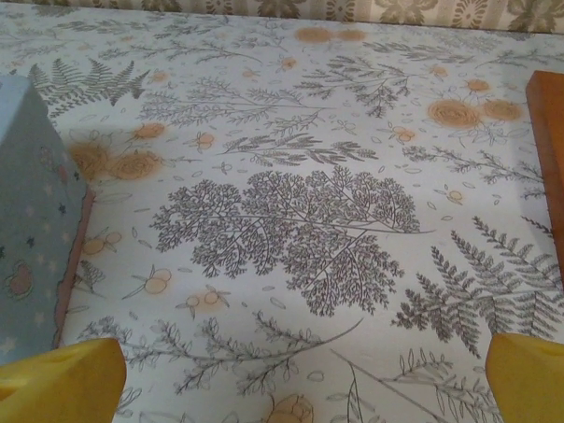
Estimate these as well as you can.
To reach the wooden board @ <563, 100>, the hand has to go right.
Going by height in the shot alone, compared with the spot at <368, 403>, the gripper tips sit higher.
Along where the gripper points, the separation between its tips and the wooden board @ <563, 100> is 213 mm.
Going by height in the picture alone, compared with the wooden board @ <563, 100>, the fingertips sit lower.
